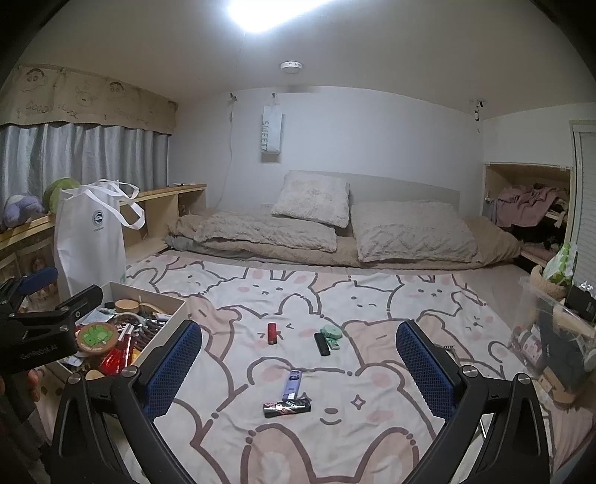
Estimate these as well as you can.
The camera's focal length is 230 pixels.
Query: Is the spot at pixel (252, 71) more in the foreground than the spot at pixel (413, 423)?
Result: No.
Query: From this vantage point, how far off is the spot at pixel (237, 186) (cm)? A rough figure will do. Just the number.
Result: 139
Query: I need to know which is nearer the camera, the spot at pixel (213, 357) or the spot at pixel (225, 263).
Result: spot at pixel (213, 357)
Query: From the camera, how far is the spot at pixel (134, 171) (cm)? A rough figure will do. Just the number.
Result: 103
